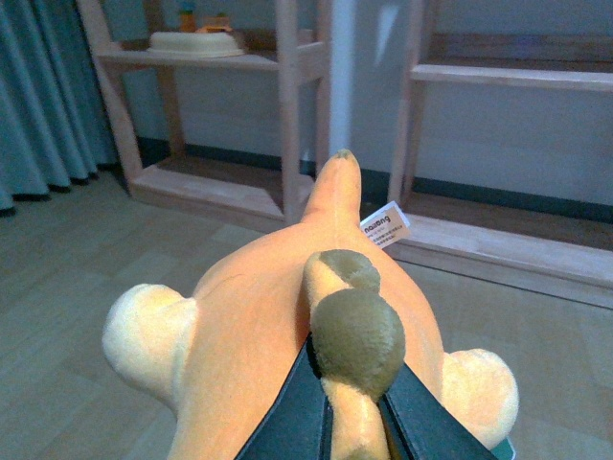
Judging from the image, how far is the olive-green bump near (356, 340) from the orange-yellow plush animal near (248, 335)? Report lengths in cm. about 4.5cm
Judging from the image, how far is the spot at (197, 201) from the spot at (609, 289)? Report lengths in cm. about 114.1cm
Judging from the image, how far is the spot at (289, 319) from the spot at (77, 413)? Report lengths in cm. about 75.5cm
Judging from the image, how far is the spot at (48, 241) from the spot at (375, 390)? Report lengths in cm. about 129.3cm
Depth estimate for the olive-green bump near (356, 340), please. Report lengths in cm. about 7.1cm
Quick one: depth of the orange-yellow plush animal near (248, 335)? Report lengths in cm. about 10.7cm
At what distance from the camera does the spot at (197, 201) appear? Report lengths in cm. about 124.1cm
